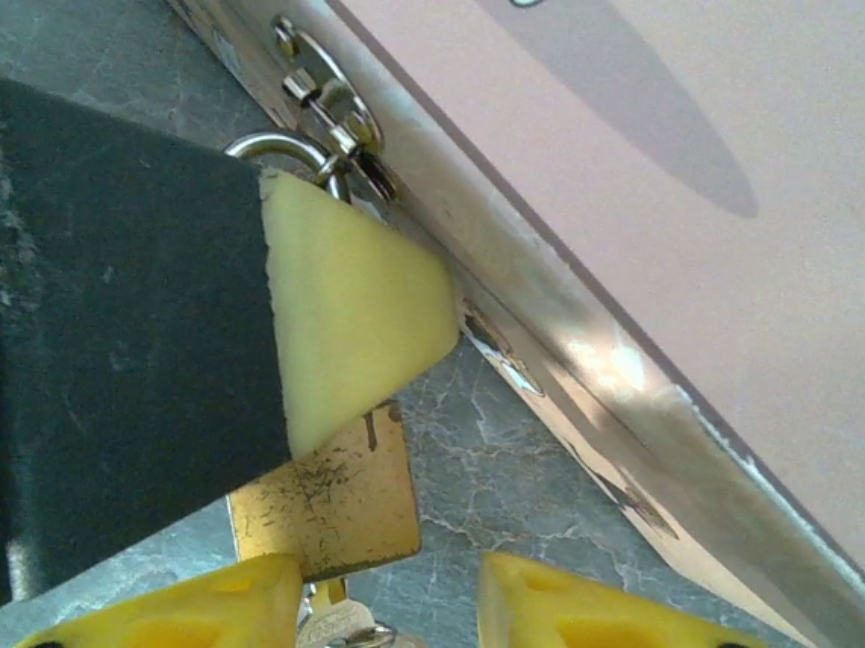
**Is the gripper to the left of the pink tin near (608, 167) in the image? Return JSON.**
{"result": true}

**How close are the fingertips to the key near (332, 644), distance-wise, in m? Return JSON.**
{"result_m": 0.018}

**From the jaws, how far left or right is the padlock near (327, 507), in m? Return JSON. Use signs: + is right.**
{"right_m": -0.010}

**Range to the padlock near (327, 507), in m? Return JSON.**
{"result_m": 0.093}

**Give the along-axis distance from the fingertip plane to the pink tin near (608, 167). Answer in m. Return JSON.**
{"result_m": 0.006}

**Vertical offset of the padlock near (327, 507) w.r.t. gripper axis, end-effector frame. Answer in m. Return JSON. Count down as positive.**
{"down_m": -0.011}

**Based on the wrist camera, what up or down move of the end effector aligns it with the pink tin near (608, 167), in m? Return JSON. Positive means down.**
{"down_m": -0.062}

